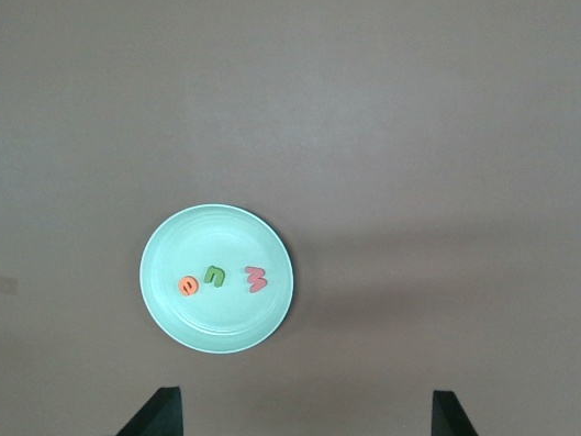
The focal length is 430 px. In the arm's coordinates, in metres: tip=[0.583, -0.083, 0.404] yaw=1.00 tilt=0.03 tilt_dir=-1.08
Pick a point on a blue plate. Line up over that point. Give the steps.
Blue plate: pixel (215, 264)
Going straight down, the gripper lands at: (331, 247)
Offset right in the picture: about -0.154 m
Offset up in the picture: about -0.019 m
Picture right, in the arm's axes = (cos(yaw), sin(yaw)) = (cos(1.00), sin(1.00)) = (0.540, 0.841)
Picture up, in the arm's axes = (-sin(yaw), cos(yaw)) = (-0.841, 0.540)
Move = offset right * picture right + offset up * picture up = -0.154 * (0.540, 0.841) + (-0.019) * (-0.841, 0.540) = (-0.067, -0.140) m
New position = tip + move = (0.583, -0.083) + (-0.067, -0.140) = (0.516, -0.223) m
Distance to move = sqrt((-0.067)^2 + (-0.140)^2) = 0.155 m
Already lined up (within 0.02 m)? 0.155 >= 0.02, so no
